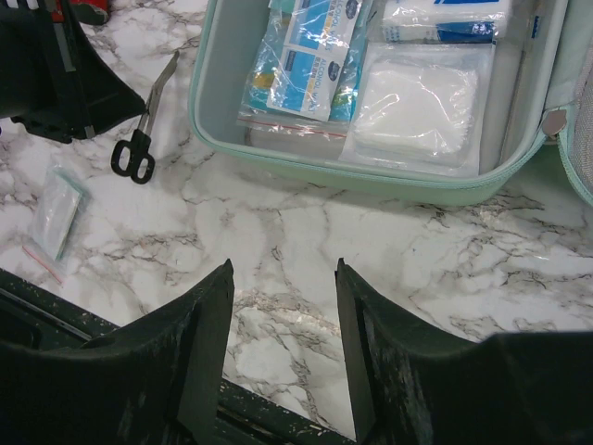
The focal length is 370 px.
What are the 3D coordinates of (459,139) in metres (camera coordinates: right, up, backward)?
(0.109, 0.058, -0.245)

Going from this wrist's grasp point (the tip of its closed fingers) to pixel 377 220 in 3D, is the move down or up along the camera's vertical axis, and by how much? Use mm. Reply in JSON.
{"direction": "up", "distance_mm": 23}

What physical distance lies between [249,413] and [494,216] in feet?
0.847

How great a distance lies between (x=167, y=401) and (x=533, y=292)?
0.254 metres

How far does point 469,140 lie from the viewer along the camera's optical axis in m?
0.245

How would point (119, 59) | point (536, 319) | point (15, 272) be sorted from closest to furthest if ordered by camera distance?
point (536, 319) < point (119, 59) < point (15, 272)

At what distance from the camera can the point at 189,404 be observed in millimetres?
88

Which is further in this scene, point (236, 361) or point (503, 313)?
point (236, 361)

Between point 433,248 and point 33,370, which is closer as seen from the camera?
point 33,370

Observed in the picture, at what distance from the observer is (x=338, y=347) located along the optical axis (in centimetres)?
29.3

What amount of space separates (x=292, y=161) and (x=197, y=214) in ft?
0.519

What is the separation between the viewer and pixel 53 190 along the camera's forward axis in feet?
1.371

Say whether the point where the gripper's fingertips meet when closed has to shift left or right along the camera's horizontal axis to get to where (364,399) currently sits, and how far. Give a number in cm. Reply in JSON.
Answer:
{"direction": "right", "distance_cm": 2.2}

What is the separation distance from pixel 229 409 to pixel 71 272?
245 millimetres

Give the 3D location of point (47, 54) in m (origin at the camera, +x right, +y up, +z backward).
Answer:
(-0.159, 0.108, -0.228)

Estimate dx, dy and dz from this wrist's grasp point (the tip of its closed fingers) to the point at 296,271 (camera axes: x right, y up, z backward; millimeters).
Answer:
(3, -20, -162)

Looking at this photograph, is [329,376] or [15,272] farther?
[15,272]

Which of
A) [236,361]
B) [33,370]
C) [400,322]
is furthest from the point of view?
[236,361]

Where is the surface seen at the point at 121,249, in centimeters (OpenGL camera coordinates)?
(-19.0, -2.7, -38.8)

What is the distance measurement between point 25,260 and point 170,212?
0.232 metres

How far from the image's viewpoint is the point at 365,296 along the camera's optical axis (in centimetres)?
10.6

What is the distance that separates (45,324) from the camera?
1.395ft

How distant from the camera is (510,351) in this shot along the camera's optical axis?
0.033 meters

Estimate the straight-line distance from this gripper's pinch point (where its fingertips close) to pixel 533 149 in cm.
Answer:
13.9

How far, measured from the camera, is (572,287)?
0.778 ft

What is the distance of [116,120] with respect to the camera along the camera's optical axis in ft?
1.015

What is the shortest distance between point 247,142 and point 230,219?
0.072m
